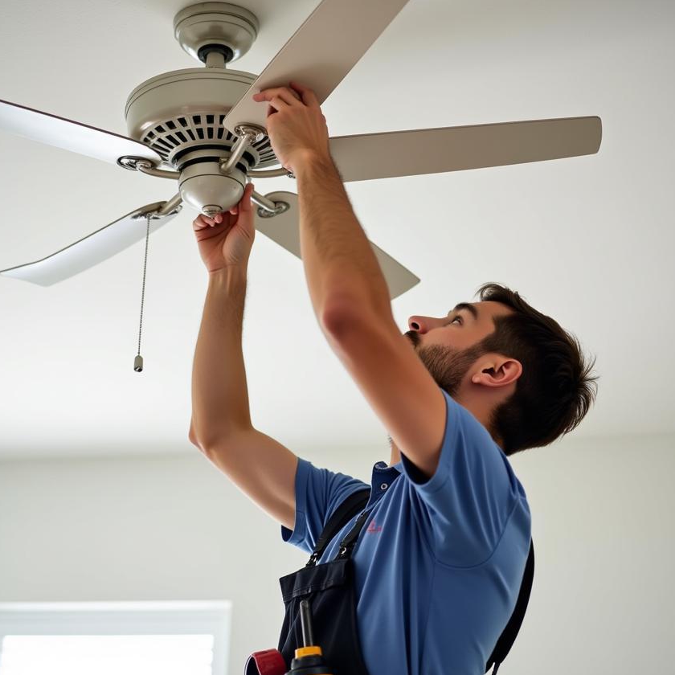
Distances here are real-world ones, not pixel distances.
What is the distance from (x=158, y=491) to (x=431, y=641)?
284 centimetres

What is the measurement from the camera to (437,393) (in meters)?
0.98

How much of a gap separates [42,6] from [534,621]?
268cm

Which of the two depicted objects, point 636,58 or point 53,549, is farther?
point 53,549

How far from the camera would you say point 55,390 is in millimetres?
3108

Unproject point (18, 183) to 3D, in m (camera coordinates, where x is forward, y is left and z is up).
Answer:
(1.98, 0.70, 0.34)

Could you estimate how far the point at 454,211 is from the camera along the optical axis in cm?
209

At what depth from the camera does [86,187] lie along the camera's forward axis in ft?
6.53

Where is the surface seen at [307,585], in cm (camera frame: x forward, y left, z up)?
(117, 4, -33)

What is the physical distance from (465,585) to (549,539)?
2.47 m

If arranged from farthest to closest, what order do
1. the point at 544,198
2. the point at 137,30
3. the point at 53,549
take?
1. the point at 53,549
2. the point at 544,198
3. the point at 137,30

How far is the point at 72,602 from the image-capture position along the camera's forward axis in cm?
359

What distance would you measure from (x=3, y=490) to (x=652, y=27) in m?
3.25

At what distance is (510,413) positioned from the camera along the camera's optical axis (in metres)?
1.32

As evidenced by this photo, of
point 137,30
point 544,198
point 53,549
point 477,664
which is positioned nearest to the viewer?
point 477,664

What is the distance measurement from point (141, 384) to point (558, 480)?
1.64 meters

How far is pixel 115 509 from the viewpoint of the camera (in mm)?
3734

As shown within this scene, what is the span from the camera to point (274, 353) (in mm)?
2827

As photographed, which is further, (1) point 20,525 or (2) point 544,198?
(1) point 20,525

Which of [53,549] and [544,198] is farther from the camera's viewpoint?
[53,549]

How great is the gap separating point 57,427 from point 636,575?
2261mm

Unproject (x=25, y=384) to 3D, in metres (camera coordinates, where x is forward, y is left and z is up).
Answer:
(3.05, 1.06, -0.16)

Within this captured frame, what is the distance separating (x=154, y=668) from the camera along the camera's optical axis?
11.7 ft
